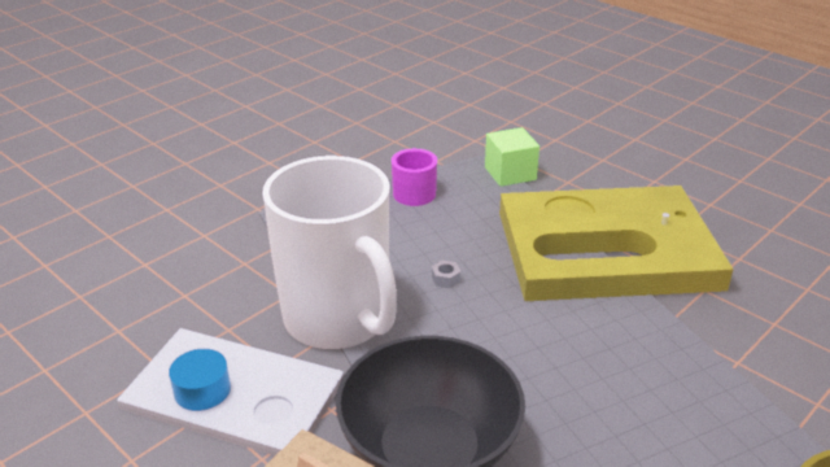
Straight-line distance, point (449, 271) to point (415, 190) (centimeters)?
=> 10 centimetres
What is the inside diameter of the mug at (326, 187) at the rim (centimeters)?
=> 7 centimetres
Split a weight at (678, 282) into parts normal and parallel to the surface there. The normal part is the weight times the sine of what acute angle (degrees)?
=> 0 deg
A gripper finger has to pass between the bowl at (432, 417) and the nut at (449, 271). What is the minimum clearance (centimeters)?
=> 10 centimetres
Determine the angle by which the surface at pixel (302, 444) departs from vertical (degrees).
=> 90 deg
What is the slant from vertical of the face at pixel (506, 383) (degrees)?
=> 18 deg
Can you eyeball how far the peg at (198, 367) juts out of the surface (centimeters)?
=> 2 centimetres
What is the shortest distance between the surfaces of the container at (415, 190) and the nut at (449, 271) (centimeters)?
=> 9 centimetres
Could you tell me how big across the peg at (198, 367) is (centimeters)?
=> 4 centimetres
